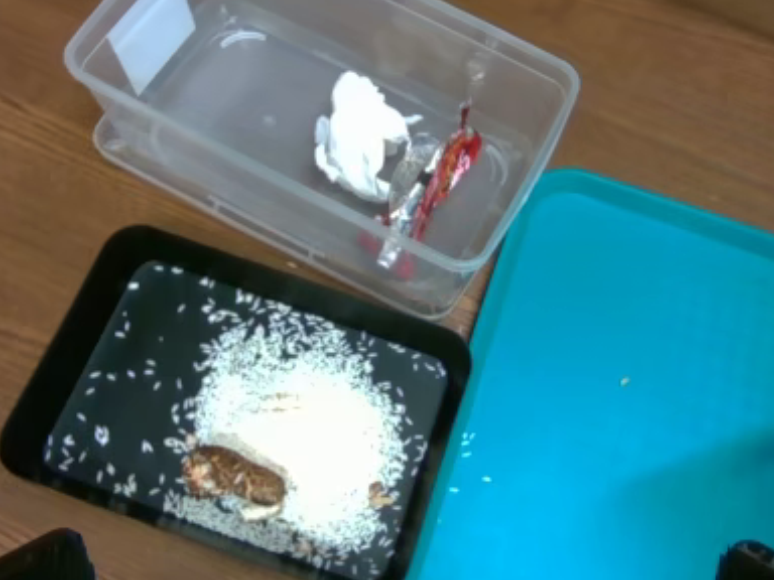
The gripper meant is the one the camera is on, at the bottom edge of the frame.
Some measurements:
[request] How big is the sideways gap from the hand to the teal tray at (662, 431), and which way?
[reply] right 18.8 cm
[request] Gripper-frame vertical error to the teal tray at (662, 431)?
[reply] down 20.2 cm
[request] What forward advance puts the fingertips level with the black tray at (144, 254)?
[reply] 38.8 cm
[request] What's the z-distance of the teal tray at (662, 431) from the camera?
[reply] 48.0 cm
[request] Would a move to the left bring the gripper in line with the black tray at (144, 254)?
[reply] yep
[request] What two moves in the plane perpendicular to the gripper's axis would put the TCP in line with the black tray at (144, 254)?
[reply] left 19.4 cm / down 8.5 cm
